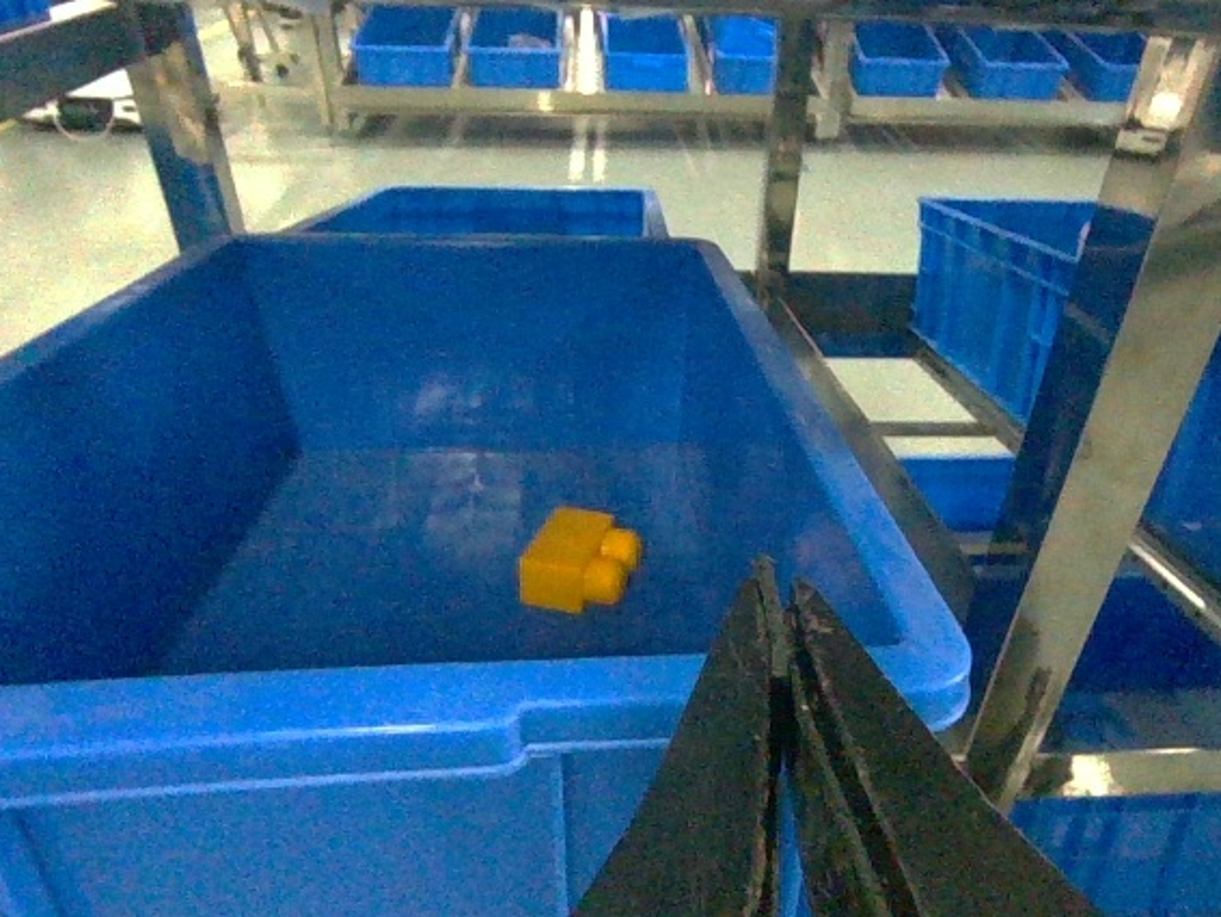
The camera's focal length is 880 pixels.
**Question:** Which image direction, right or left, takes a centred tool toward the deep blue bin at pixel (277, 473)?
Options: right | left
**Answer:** left

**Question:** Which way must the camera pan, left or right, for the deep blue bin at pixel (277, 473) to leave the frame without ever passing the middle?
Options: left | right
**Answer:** right

